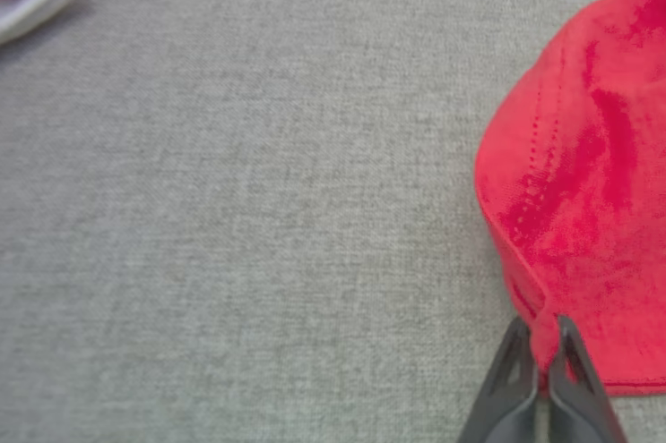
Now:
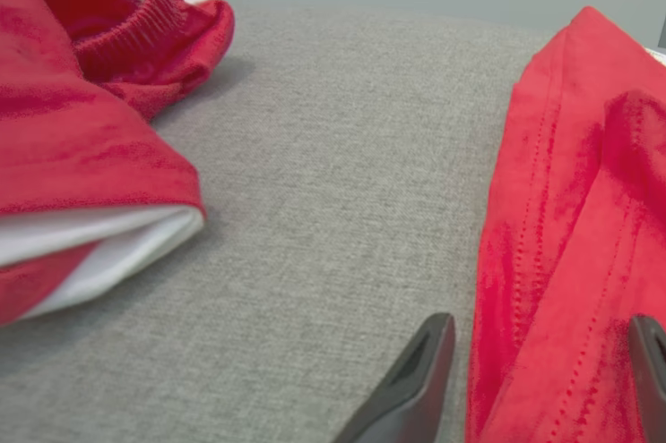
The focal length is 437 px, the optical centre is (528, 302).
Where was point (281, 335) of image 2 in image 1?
[152, 55]
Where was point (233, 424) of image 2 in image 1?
[121, 101]
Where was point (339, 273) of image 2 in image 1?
[194, 19]
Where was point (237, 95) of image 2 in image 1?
out of view
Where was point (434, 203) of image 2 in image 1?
out of view
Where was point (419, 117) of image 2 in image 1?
out of view
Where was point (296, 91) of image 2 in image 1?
out of view
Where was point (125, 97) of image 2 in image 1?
out of view
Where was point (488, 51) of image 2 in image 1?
out of view
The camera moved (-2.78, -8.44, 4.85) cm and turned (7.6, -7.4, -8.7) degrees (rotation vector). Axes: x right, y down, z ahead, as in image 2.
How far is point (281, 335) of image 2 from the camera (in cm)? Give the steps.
In image 1: (152, 55)
Lens distortion: too large to triangulate
Estimated depth ≈ 10.9 cm
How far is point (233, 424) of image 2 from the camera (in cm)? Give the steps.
In image 1: (121, 101)
Lens distortion: too large to triangulate
Estimated depth ≈ 9.4 cm
